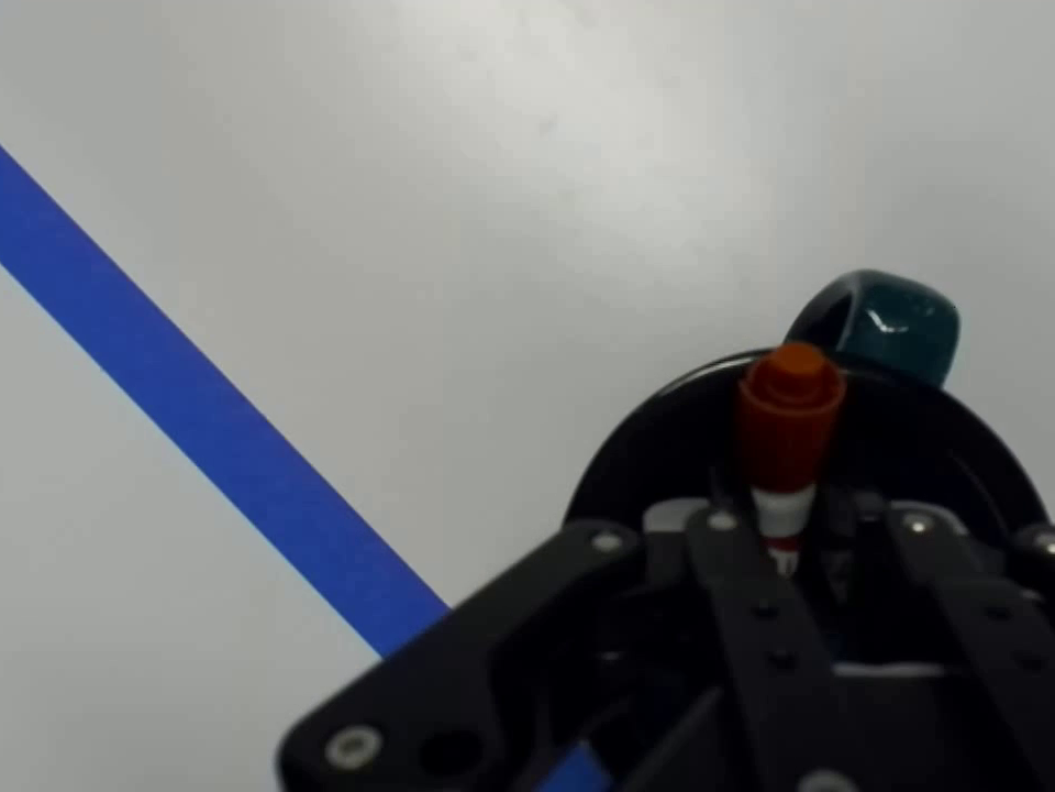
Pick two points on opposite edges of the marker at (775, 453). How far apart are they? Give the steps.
Real size ~ 1.6 cm
Edges: (738, 443), (819, 466)
Apparent size = sqrt((819 - 738)**2 + (466 - 443)**2) = 84 px
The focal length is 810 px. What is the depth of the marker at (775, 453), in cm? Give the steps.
Distance from the camera = focal length * real size / apparent size = 810 * 1.6 / 84 = 15.4 cm
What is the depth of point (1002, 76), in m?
0.267
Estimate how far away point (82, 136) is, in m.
0.244
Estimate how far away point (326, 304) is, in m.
0.244
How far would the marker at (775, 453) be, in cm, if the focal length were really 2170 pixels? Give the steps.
Distance from the camera = focal length * real size / apparent size = 2170 * 1.6 / 84 = 41.3 cm
